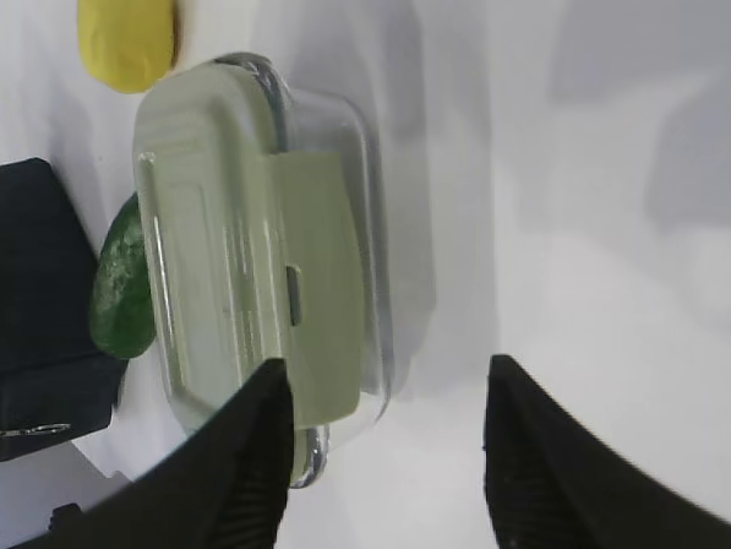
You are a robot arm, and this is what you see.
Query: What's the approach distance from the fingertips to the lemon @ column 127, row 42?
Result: 22.2cm
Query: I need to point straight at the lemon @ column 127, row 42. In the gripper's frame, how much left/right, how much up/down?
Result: left 12.1cm, then up 5.3cm
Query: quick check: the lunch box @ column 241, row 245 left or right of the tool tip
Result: left
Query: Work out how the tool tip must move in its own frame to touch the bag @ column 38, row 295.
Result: left 24.7cm, then down 12.5cm, then forward 30.4cm
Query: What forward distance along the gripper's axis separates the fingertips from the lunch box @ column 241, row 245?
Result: 6.8cm
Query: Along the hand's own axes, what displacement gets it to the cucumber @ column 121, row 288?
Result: left 14.7cm, then down 7.9cm, then forward 21.8cm
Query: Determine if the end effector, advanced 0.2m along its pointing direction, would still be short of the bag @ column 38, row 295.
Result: yes
